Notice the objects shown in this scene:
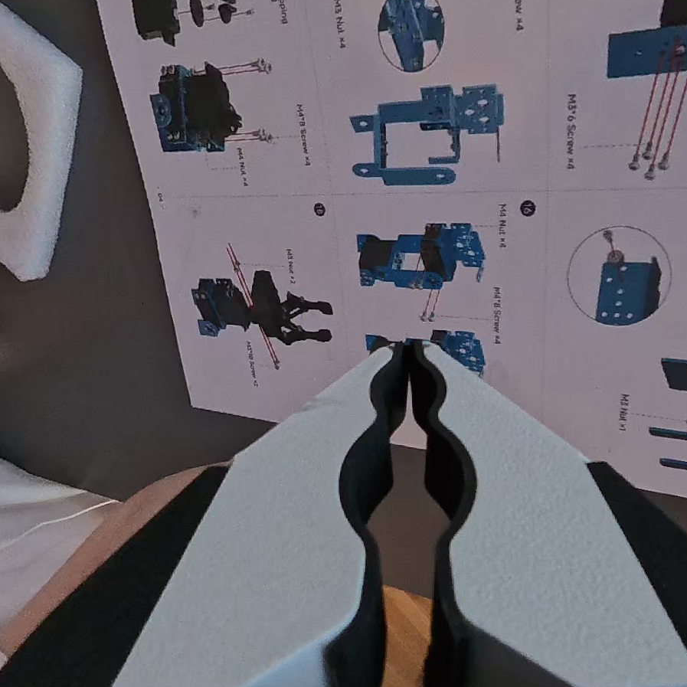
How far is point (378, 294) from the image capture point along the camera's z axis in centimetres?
24.9

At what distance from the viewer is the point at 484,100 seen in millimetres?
204

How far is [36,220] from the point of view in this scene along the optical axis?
33.6cm

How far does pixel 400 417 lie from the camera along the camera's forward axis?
130 mm

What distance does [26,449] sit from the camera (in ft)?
1.46

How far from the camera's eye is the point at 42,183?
0.32m

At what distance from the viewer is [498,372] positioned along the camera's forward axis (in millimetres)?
229

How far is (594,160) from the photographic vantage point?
7.48 inches

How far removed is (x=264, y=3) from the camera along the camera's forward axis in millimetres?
237
